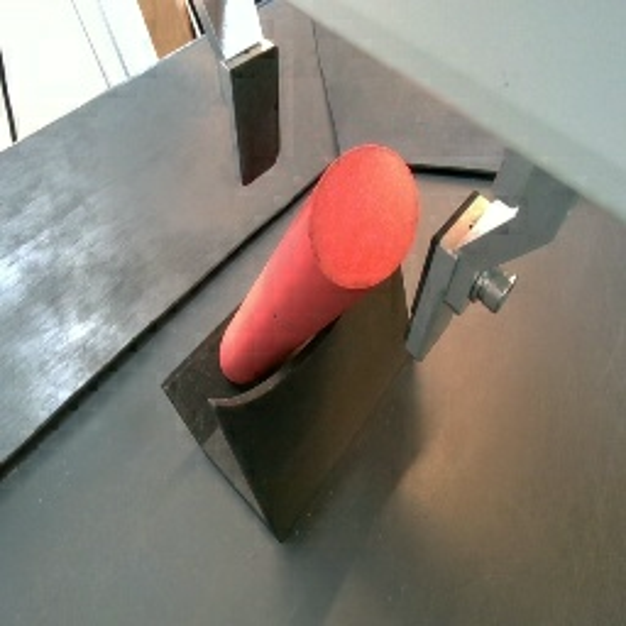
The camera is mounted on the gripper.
shallower of the point at (267, 404) and the point at (101, 570):
The point at (267, 404)
range to the point at (544, 350):
0.21 metres
sensor-to-point at (316, 86) distance:
0.51 metres
3D dist the point at (446, 546) to the point at (402, 416):
0.06 metres
measured depth of the point at (446, 546):
0.16 metres
the point at (72, 514) vs the point at (402, 416) closest:
The point at (402, 416)
the point at (267, 404) / the point at (101, 570) distance:
0.14 metres
